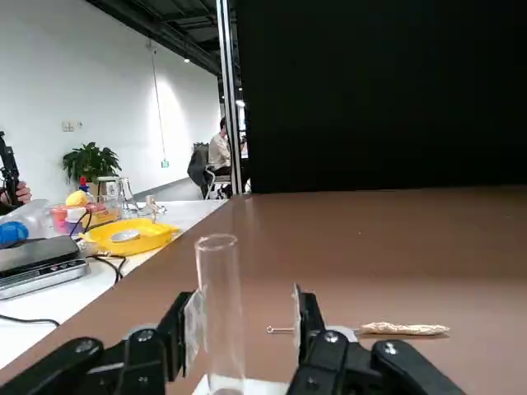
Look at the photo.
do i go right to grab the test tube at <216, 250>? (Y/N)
N
